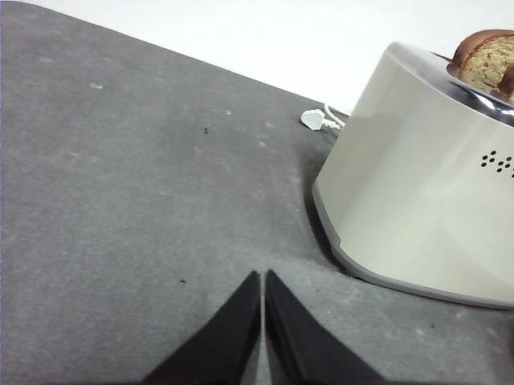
To tow the bread at (486,60) further from the centre of the photo, which side of it should the rope be tied to, right or left?
Answer:
right
To get the bread at (486,60) centred in the shot as soon as possible, should the camera turn left or right?
Answer:
right
Which side of the toaster at (418,193) do I put my fingers on to slide it farther from the gripper, right or left, in the camera view?
Answer:
left
Suppose the gripper picks items starting from the bottom of the frame and working up. Which of the toaster at (418,193) or the bread at (486,60) does it pick first?
Answer:
the toaster
